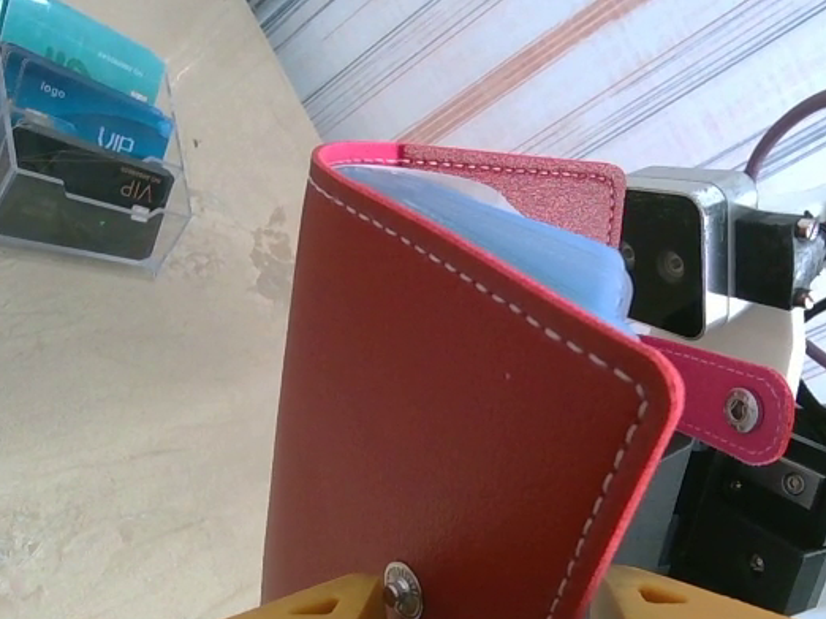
> In the camera's view, which way would the red leather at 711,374 need to slide to line up with the teal credit card at 38,24: left or right?
left
> Subtracting the camera distance of the teal credit card at 38,24 from that of the red leather, is the result negative or positive?
negative
> Which sideways nudge to the red leather is the risky one with the teal credit card at 38,24 nearby, right or left from the camera's view?
left
> If pixel rows were numbered from the bottom of the photo upward, which of the teal credit card at 38,24 or the red leather would sit on a higher-numbered row?
the teal credit card
> If objects in the photo were listed from top to bottom, which of the teal credit card at 38,24 or the red leather would come later?
the red leather
